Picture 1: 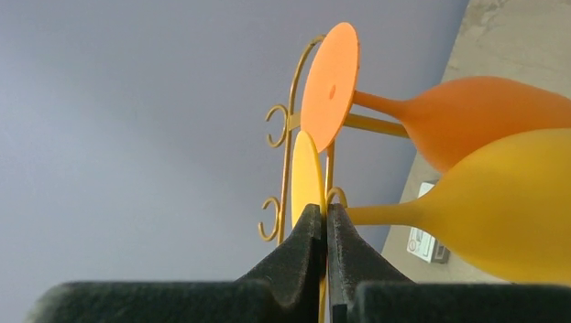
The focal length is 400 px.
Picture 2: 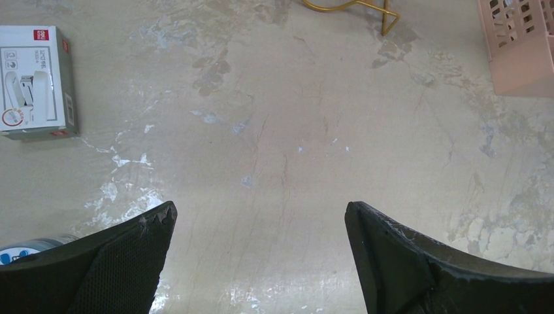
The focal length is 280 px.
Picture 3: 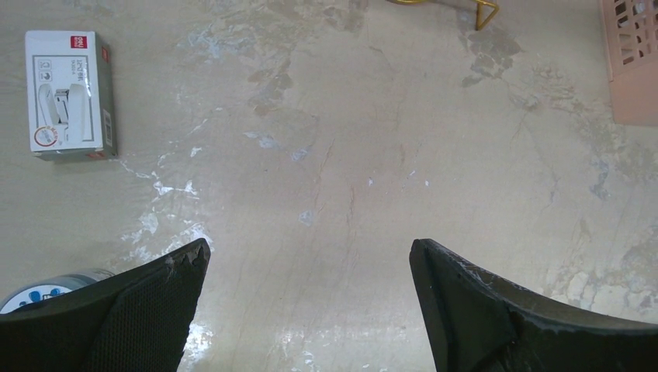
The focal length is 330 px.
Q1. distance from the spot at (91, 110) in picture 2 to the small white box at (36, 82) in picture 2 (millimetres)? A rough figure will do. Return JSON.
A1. {"answer_mm": 54}

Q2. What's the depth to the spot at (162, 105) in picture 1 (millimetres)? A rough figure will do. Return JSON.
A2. {"answer_mm": 554}

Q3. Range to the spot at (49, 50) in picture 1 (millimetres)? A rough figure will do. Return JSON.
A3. {"answer_mm": 501}

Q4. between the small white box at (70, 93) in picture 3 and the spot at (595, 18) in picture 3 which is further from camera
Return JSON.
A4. {"answer": "spot at (595, 18) in picture 3"}

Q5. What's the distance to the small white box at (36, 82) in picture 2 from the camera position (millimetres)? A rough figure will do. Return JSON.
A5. {"answer_mm": 276}

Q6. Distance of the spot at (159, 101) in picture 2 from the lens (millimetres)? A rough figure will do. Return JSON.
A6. {"answer_mm": 339}

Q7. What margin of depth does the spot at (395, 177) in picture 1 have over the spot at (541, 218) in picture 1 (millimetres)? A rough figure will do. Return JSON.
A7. {"answer_mm": 564}

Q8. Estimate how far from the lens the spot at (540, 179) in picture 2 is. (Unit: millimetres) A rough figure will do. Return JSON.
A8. {"answer_mm": 502}

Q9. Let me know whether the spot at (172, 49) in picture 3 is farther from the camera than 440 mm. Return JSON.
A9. {"answer": false}

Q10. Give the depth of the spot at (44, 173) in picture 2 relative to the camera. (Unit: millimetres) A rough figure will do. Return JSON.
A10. {"answer_mm": 296}

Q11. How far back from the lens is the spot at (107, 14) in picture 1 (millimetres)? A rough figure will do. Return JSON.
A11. {"answer_mm": 505}

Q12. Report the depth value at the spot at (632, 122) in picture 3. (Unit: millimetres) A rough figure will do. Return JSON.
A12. {"answer_mm": 485}

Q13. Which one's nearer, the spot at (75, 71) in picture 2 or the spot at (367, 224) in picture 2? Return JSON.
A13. {"answer": "spot at (367, 224) in picture 2"}

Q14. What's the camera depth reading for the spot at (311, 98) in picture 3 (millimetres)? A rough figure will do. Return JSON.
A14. {"answer_mm": 377}

